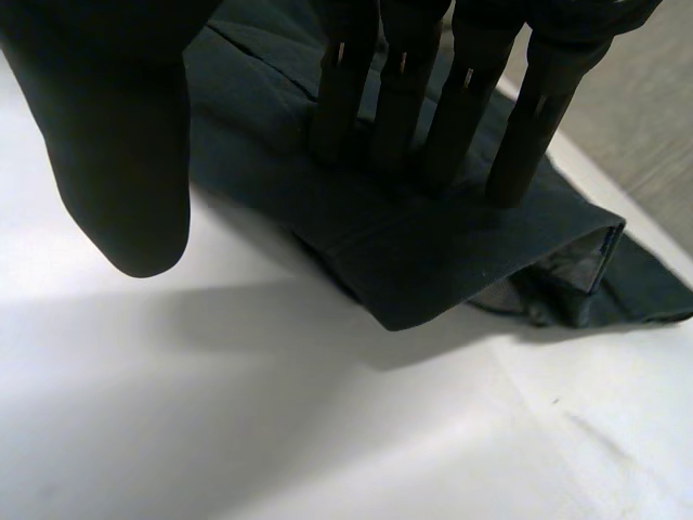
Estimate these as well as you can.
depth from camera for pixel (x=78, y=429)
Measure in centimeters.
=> Approximately 11.8 centimeters.
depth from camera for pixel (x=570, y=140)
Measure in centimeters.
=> Approximately 69.9 centimeters.
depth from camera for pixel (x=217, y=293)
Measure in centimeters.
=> Approximately 15.9 centimeters.
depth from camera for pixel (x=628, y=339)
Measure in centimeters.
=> Approximately 29.4 centimeters.
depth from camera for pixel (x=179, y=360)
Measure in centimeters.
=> Approximately 13.9 centimeters.
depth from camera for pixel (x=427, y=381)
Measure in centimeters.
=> Approximately 17.5 centimeters.
